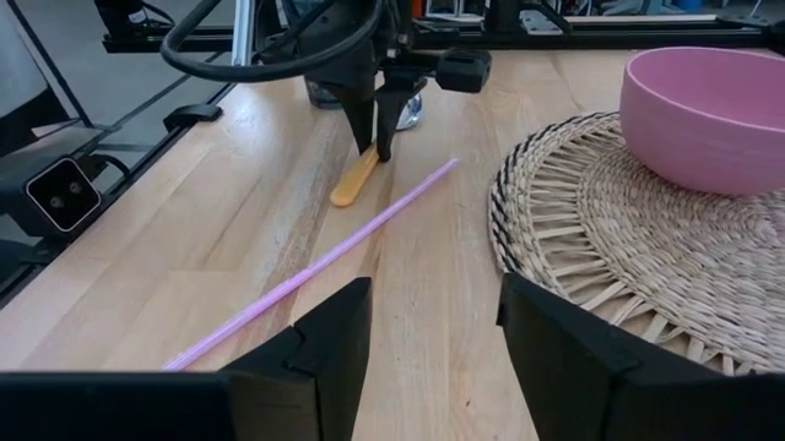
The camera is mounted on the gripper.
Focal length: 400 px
the long pink straw located at column 330, row 255 L-R distance from jaws (inches; positive means right): -2
the long pink straw located at column 330, row 255 ahead of fingertips along the gripper's pointing direction (inches): 6
